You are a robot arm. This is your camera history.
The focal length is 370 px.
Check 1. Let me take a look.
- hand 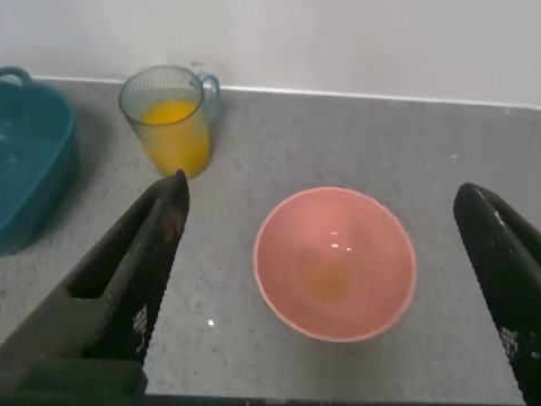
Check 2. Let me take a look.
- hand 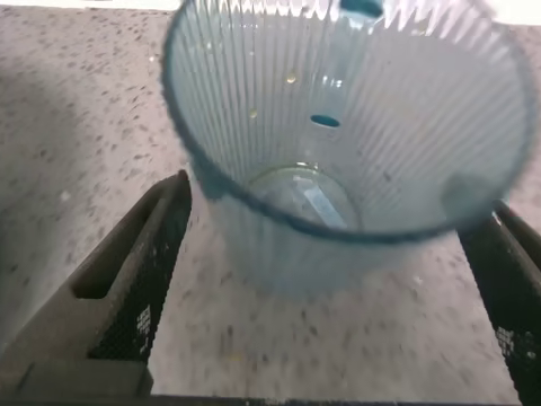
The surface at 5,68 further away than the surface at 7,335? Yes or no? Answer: Yes
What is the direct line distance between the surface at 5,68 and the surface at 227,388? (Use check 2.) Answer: About 20.3 cm apart.
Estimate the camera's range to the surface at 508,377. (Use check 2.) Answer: 15.5 cm.
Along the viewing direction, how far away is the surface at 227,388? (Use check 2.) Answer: Around 14.8 cm.
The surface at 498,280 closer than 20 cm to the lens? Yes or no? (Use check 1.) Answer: Yes
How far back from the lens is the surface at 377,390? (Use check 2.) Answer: 15.0 cm.
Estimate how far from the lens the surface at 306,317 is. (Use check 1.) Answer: It's roughly 33.0 cm from the lens.
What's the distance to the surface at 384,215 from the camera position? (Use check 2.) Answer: About 15.6 cm from the camera.
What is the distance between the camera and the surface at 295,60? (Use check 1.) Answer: I'd estimate 48.5 cm.
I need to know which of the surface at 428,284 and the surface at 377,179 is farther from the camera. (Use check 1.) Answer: The surface at 377,179.
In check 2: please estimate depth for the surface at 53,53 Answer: I'd say 21.2 cm.
